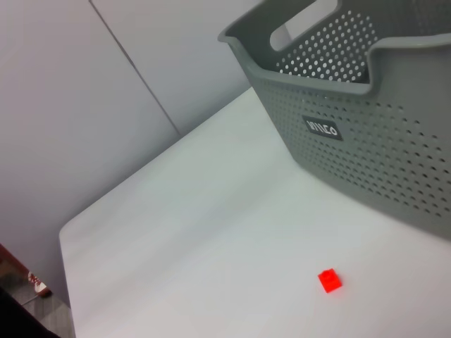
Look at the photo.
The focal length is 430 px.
the red block seen at (328, 280) width across = 0.017 m
depth reading for the red block seen at (328, 280) = 0.389 m
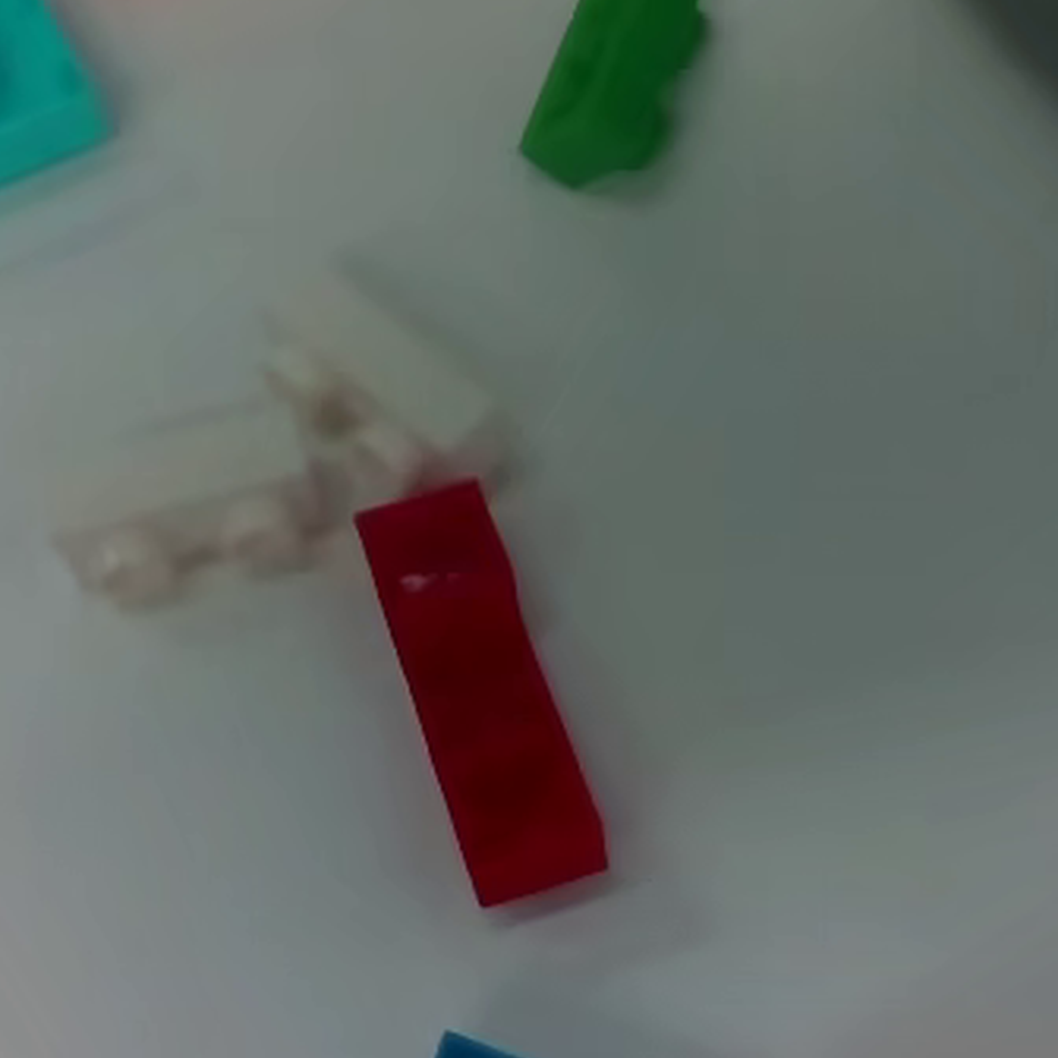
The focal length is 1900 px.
the dark red block seen at (483, 691) width across = 0.015 m
depth reading for the dark red block seen at (483, 691) = 0.220 m
